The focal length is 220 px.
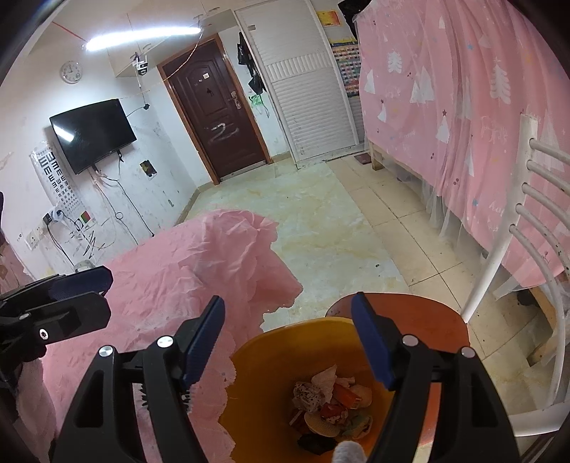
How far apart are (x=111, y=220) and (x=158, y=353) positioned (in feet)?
6.007

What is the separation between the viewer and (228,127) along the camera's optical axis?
254.8 centimetres

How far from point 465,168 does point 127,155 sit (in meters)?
2.569

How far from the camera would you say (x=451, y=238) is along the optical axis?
3.019 feet

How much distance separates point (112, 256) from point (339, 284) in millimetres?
1575

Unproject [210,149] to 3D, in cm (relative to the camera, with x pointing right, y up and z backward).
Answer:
(-105.1, 129.2, -270.3)

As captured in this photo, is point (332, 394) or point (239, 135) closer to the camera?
point (332, 394)

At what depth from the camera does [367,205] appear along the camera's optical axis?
147.4cm

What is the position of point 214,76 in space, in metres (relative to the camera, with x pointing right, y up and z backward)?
(-0.914, 2.134, -2.091)

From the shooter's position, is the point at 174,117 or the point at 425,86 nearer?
the point at 425,86

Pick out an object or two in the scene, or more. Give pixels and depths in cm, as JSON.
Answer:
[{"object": "round orange seat", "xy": [428, 313], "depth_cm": 41.0}, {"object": "trash", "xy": [331, 402], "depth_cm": 31.4}, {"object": "orange bin", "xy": [271, 360], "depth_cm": 29.1}]

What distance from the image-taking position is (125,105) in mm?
1538

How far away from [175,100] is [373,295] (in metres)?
3.076

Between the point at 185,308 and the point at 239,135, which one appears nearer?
the point at 185,308

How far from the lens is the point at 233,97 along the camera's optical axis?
7.566 feet

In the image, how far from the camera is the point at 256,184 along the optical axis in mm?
2447

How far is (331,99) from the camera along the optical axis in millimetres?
1893

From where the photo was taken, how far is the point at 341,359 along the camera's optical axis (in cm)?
31.9
